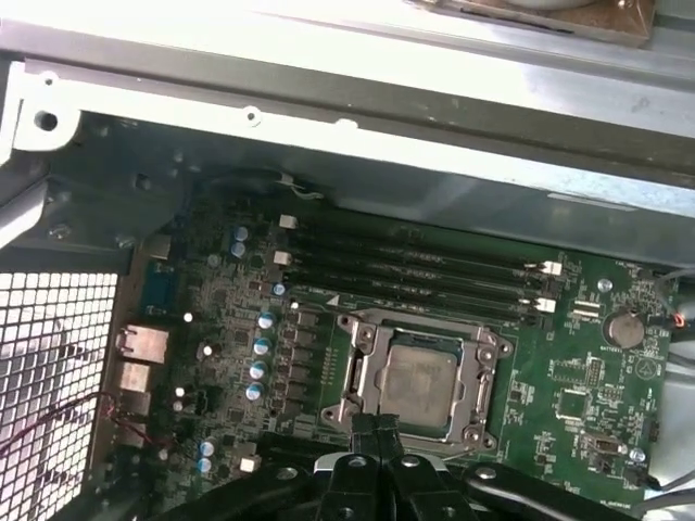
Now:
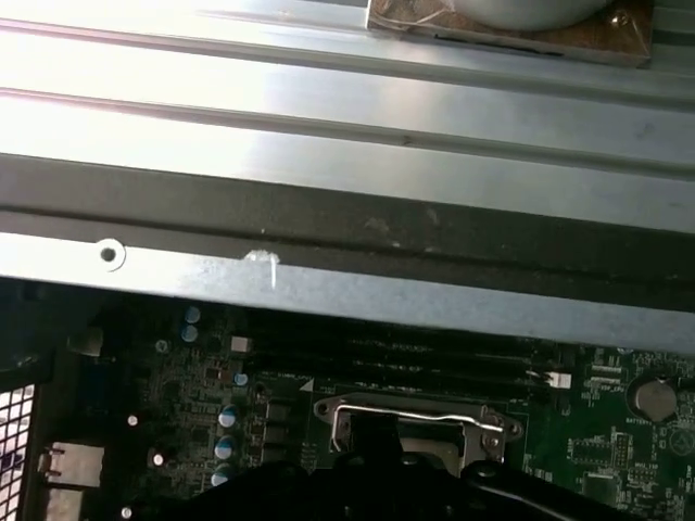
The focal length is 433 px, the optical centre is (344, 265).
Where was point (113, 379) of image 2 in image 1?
[171, 285]
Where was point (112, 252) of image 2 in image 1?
[252, 115]
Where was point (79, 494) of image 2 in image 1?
[147, 368]
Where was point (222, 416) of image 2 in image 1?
[261, 319]
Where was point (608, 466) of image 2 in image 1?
[582, 384]
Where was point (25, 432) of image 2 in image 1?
[109, 311]
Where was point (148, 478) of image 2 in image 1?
[196, 368]
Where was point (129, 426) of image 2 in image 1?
[185, 321]
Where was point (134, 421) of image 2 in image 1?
[189, 318]
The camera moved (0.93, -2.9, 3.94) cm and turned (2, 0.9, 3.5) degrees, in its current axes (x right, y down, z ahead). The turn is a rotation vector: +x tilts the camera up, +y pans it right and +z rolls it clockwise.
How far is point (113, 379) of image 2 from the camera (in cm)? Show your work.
Match in image 1: (171, 285)
Lens distortion: small
Without the rotation = (171, 285) rotated by (-2, -0.9, -3.5) degrees = (165, 311)
Parallax in y = 311 − 379 = -68 px
Pixels from centre = 311 − 265 = 46 px
Depth = (focal length × move down − pixels from centre × move ahead) / parallax = (433 × (-2.9) − 46 × 3.94) / (-68) = (-1255.7 − 181.24) / (-68) = -1436.94 / (-68) = 21.1 cm
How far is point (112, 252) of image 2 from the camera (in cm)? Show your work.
Match in image 1: (252, 115)
Lens distortion: small
Without the rotation = (252, 115) rotated by (-2, -0.9, -3.5) degrees = (237, 137)
Parallax in x = 237 − 112 = 125 px
Pixels from centre = 237 − 344 = -107 px
Depth = (focal length × move right − pixels from centre × move ahead) / parallax = (433 × 0.93 − (-107) × 3.94) / 125 = (402.69 − (-421.58)) / 125 = 824.27 / 125 = 6.6 cm
